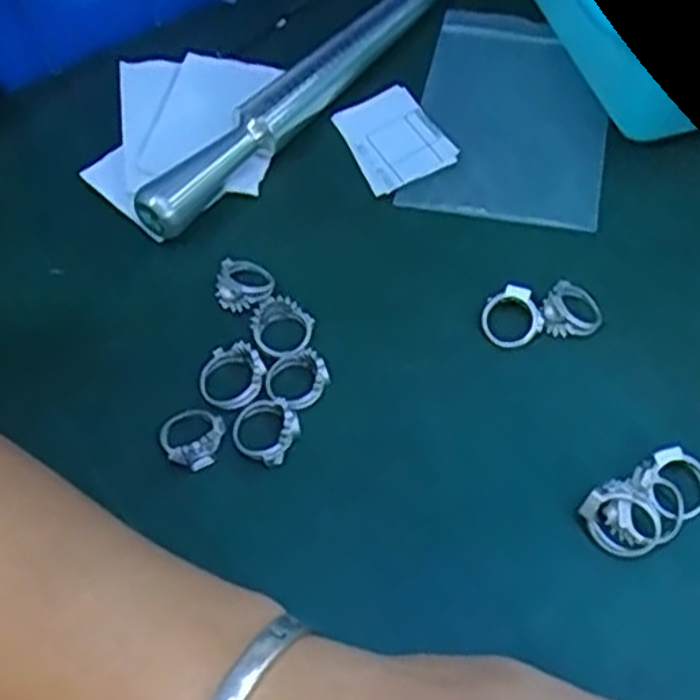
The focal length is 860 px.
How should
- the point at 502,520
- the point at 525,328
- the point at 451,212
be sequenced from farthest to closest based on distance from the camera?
the point at 451,212
the point at 525,328
the point at 502,520

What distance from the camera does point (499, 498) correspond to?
279 mm

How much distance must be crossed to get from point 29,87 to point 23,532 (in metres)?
0.270

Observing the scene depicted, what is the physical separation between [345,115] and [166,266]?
0.103 metres

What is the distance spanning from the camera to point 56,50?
409mm

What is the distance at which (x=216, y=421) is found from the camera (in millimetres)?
294

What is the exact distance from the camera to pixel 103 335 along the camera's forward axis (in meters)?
0.336

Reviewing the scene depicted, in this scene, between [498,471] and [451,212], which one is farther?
[451,212]

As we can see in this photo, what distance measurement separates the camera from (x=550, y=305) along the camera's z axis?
31.0 centimetres

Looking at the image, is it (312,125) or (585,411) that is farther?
(312,125)

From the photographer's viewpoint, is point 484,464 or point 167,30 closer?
point 484,464

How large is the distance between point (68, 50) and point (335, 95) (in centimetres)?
13.6

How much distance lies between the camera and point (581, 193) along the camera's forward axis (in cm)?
34.6

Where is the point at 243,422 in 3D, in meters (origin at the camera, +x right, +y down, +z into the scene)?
(-0.037, 0.025, 0.299)

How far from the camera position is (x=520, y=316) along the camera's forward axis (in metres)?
0.311

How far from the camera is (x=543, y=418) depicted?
294 millimetres

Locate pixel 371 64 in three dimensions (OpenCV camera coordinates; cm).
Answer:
(0.9, -12.7, 38.7)

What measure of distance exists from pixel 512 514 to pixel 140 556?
0.119 m

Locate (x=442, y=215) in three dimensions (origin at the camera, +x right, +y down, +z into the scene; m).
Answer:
(0.037, -0.054, 0.344)

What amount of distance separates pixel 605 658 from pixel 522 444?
0.239 ft

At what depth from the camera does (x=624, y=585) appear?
261 mm

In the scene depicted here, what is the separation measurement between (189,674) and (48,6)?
31.1cm

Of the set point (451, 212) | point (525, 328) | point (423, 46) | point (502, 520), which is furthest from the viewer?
point (423, 46)
